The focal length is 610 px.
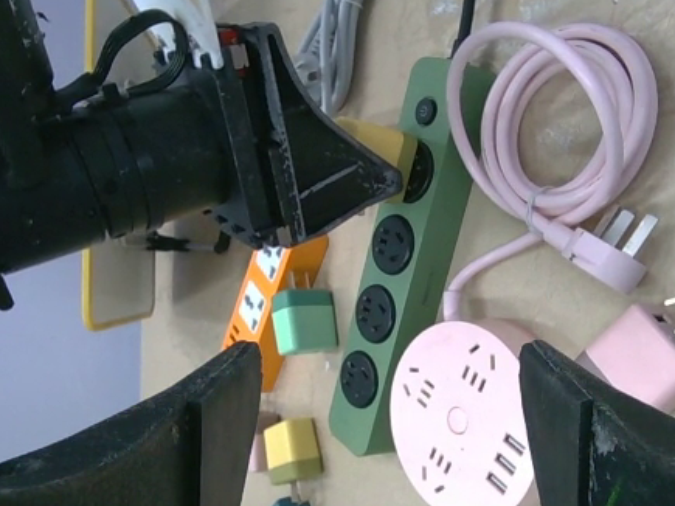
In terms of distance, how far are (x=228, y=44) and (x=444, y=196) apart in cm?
14.7

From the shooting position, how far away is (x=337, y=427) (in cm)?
40.3

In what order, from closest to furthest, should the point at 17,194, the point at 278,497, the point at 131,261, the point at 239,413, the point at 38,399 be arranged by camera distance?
the point at 239,413, the point at 17,194, the point at 278,497, the point at 131,261, the point at 38,399

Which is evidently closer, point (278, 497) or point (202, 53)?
point (202, 53)

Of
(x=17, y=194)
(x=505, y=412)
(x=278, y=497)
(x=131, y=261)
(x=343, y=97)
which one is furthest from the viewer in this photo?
(x=131, y=261)

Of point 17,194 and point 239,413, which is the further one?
point 17,194

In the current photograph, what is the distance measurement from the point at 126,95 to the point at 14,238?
7.6 centimetres

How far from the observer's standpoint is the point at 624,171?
0.865 feet

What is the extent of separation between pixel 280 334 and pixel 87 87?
9.36 inches

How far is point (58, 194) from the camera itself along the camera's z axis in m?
0.242

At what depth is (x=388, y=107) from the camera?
1.396 ft

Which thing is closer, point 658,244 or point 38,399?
point 658,244

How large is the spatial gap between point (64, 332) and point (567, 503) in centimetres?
77.5

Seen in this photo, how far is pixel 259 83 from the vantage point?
27.3 centimetres

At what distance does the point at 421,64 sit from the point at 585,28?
102mm

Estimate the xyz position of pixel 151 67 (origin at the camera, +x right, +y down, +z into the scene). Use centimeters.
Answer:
(-16.8, -16.8, 58.2)

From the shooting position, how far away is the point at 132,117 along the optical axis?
260 millimetres

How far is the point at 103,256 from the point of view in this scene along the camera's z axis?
52.8 centimetres

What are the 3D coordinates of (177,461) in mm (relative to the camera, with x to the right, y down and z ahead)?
(-24, 32, 93)

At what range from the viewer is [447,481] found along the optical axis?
0.321 m

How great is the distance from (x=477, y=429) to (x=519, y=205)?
117 millimetres

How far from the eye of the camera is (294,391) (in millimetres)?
503

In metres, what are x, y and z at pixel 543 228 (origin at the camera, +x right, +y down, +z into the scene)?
(0.101, -0.012, 0.291)
